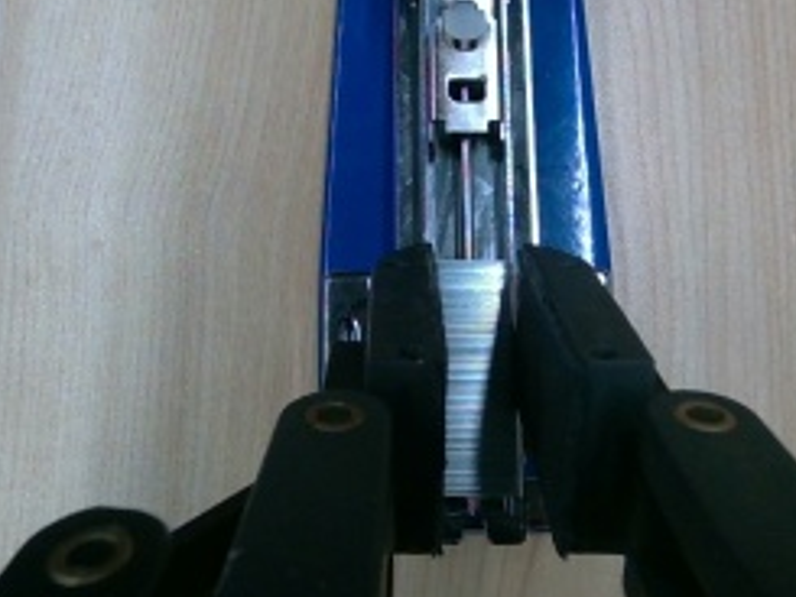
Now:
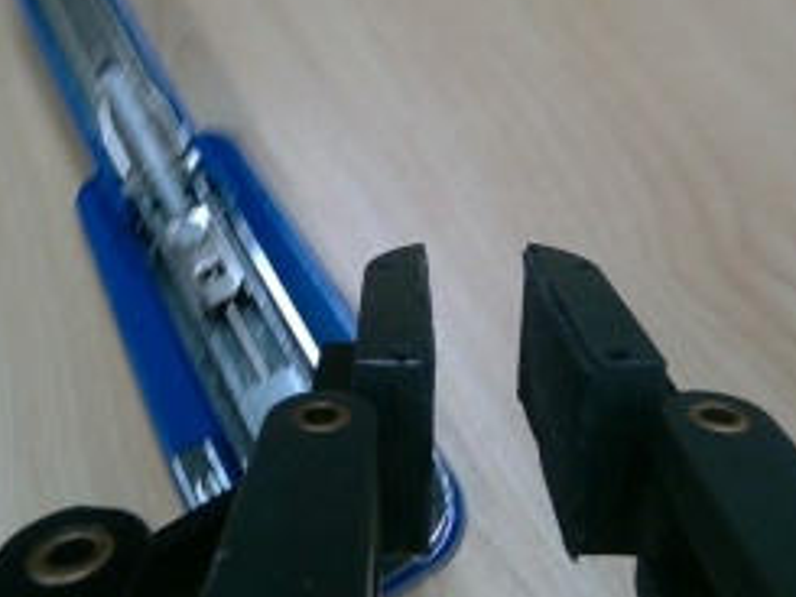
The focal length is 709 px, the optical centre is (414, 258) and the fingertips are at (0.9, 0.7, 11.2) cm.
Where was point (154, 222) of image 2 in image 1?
out of view
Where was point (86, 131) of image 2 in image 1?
out of view
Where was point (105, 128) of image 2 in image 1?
out of view
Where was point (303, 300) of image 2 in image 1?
[552, 163]
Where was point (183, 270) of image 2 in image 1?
[435, 67]
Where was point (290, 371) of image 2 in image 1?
[500, 256]
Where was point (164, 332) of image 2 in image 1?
[379, 132]
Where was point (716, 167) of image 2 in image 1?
out of view
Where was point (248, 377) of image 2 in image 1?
[450, 239]
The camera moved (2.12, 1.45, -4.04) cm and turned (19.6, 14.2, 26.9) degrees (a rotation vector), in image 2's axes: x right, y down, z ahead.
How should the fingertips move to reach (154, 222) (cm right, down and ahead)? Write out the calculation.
In image 1: out of view, so can't triangulate
Depth: about 17.0 cm
Right of the camera = (x - centre x) * depth / focal length = (154 - 414) * 17.0 / 709 = -6.2 cm
Down from the camera = (y - centre y) * depth / focal length = (222 - 258) * 17.0 / 709 = -0.9 cm
Offset = (right, down, depth) - fingertips = (-6.2, -0.9, 17.0) - (0.9, 0.7, 11.2) = (-7.1, -1.6, 5.8) cm
Between the fingers? no
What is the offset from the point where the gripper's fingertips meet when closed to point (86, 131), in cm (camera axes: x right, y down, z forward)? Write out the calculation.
In image 1: out of view, so can't triangulate
Depth: about 17.9 cm
Right of the camera = (x - centre x) * depth / focal length = (86 - 414) * 17.9 / 709 = -8.3 cm
Down from the camera = (y - centre y) * depth / focal length = (131 - 258) * 17.9 / 709 = -3.2 cm
Offset = (right, down, depth) - fingertips = (-8.3, -3.2, 17.9) - (0.9, 0.7, 11.2) = (-9.2, -3.9, 6.7) cm
Between the fingers? no
